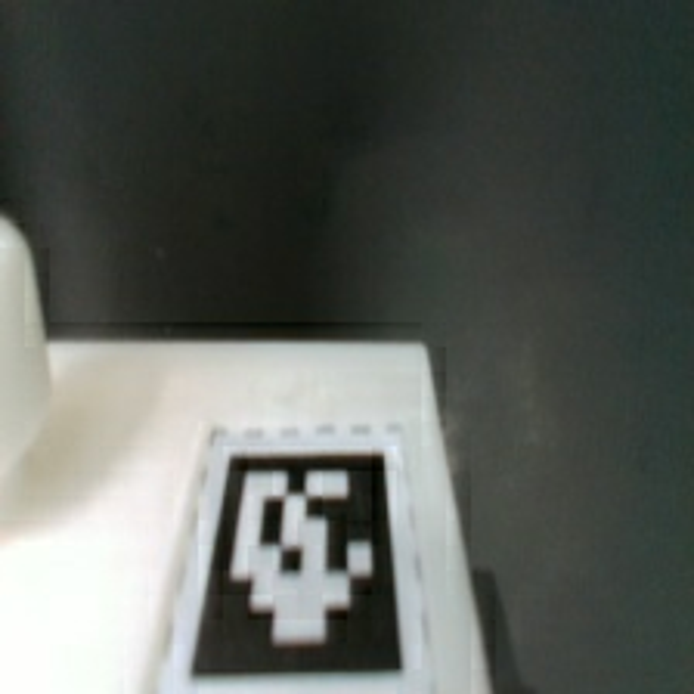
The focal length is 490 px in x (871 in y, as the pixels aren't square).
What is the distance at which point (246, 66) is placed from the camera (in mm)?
112

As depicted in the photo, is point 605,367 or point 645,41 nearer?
point 645,41

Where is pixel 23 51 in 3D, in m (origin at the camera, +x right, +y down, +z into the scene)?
(-0.075, -0.037, 0.112)

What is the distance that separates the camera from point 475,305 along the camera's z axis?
0.420ft

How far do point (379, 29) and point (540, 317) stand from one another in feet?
0.20

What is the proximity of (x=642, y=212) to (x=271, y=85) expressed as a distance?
92 mm

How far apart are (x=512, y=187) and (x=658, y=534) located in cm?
8.0

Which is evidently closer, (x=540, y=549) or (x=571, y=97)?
(x=571, y=97)

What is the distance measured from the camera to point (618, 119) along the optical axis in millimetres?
115

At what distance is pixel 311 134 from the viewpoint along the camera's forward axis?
11.6cm

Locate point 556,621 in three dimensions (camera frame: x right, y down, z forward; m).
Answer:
(0.065, 0.050, 0.157)

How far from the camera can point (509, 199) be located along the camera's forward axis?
12.1 cm

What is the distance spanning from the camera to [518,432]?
0.14 meters

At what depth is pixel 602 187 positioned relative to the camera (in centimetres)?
12.0

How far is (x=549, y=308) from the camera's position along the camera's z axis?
12.8cm

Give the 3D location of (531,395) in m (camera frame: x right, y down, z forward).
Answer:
(0.049, 0.008, 0.135)

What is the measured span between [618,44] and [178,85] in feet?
0.33

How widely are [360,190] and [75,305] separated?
77mm

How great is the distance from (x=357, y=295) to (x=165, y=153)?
51 millimetres

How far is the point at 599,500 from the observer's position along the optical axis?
0.14 metres

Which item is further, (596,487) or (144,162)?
(596,487)
